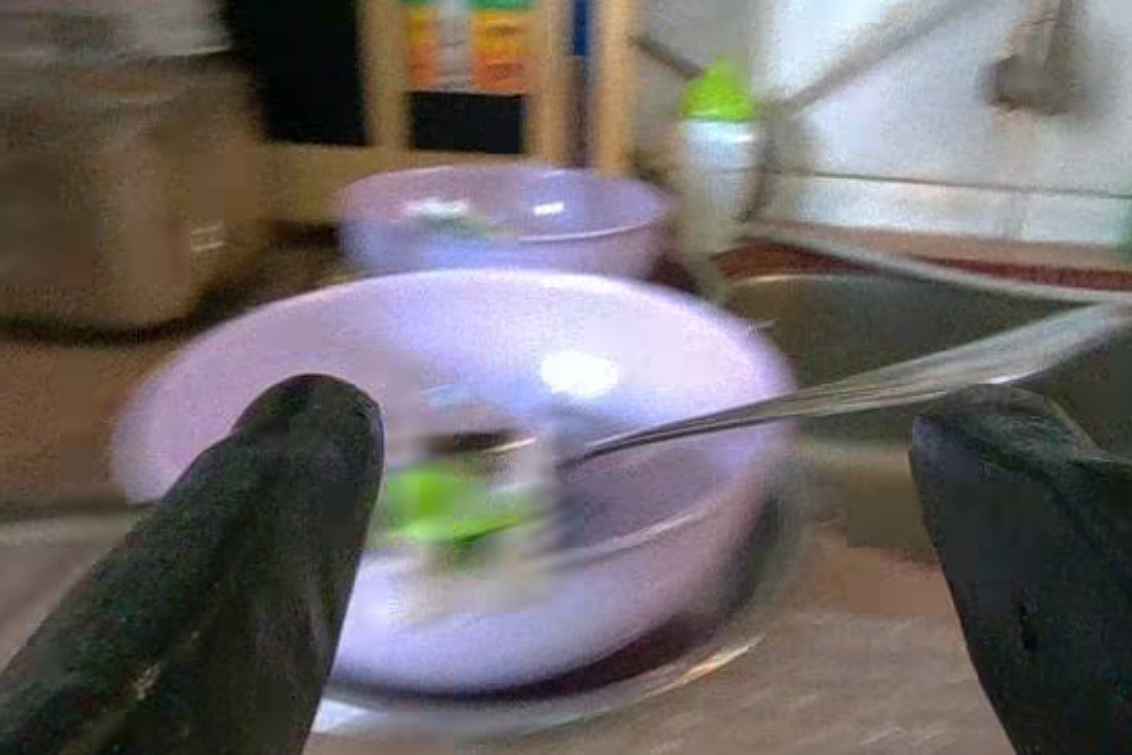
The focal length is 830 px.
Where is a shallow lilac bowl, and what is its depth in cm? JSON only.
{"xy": [386, 241], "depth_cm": 32.1}
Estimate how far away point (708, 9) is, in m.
0.557
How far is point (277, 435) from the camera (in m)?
0.082
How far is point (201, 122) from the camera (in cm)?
35.5
